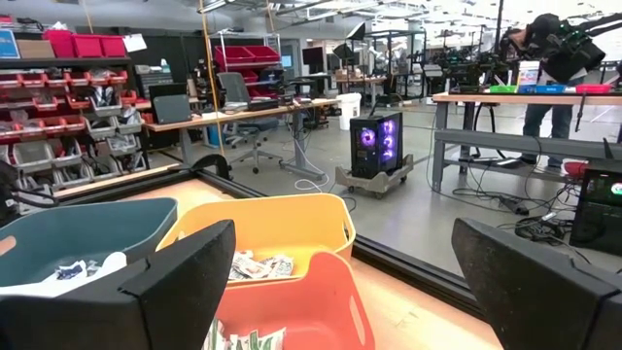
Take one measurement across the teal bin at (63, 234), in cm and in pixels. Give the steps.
Physical span ≈ 21.8 cm
Edges: (6, 253), (176, 219)
Span in the image = √((176 − 6)² + (253 − 219)²) = 173 px
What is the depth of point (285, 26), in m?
4.23
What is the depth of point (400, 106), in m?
4.26
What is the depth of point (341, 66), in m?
4.08
